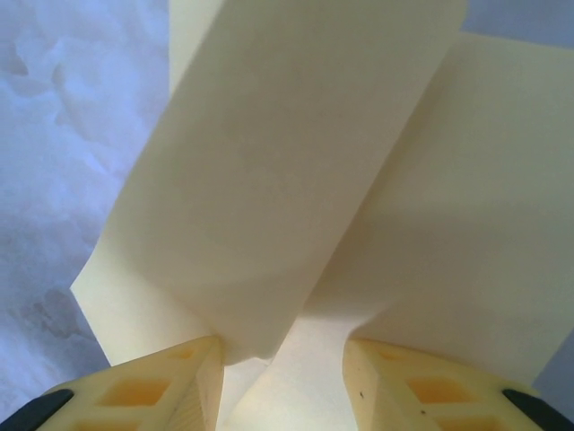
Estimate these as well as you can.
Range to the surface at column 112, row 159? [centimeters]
10.4 centimeters
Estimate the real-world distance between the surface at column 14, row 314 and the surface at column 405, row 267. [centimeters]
20.7 centimeters
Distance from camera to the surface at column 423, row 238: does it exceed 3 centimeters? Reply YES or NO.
YES
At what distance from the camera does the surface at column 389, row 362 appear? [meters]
0.074 meters
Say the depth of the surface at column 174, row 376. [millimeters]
69 millimeters
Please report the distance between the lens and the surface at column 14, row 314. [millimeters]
185 millimeters
